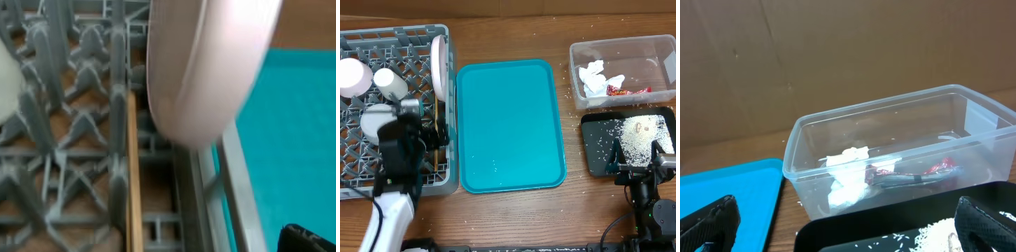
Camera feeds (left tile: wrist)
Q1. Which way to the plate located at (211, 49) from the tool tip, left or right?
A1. right

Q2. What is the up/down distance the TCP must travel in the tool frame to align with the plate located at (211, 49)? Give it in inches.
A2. up by 2.0 in

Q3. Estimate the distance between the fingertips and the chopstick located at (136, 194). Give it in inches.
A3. 3.9 in

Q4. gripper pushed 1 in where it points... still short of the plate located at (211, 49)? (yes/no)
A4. yes

